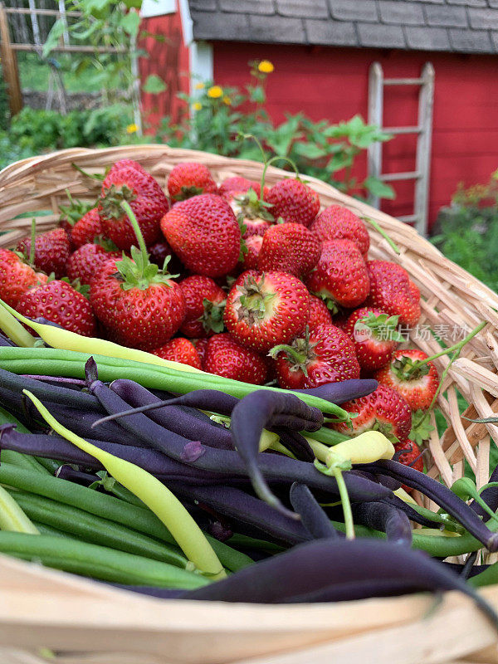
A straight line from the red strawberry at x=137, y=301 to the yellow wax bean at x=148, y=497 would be 3.9 in long.
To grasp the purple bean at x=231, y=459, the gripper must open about 0.3 in.
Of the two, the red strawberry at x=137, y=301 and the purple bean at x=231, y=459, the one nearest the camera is the purple bean.
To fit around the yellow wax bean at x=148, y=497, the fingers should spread 0.4 in.
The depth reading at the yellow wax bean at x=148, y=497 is 12.1 in.
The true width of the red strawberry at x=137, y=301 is 1.5 in.
